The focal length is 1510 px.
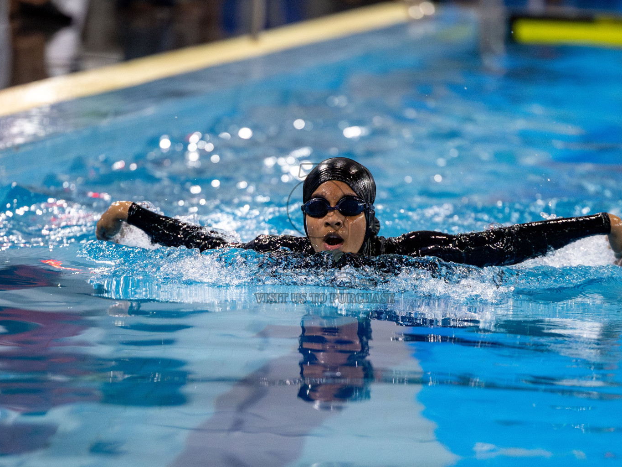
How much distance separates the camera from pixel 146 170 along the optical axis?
1175cm

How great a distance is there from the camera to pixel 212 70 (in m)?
16.9

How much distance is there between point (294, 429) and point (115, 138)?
26.6ft

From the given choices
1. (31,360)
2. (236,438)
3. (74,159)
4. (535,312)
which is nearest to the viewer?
(236,438)

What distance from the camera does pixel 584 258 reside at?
25.7 ft

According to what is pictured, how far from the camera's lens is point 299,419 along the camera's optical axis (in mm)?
4434

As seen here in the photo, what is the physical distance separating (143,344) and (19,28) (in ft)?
49.9

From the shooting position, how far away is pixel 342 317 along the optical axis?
5913 mm

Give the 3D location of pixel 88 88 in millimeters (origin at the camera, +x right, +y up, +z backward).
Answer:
(-2062, 1342, -13981)

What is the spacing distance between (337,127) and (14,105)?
13.1ft

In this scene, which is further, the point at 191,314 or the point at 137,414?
the point at 191,314

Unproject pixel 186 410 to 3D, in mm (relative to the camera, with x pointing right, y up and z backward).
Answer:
(-372, -529, -4500)

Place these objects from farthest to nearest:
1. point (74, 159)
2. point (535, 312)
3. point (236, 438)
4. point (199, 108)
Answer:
point (199, 108) → point (74, 159) → point (535, 312) → point (236, 438)

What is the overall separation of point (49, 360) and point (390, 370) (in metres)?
1.14

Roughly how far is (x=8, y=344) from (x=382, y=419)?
1508 millimetres

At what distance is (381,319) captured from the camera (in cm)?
586

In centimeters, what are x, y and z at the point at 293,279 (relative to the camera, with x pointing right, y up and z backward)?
(-8, -20, -661)

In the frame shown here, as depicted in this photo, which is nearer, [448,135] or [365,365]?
[365,365]

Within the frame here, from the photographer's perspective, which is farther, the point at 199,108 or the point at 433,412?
the point at 199,108

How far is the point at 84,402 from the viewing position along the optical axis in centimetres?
454

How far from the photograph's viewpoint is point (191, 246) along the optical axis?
7.28 meters

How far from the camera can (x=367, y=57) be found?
71.3 ft

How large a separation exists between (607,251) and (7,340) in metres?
3.55
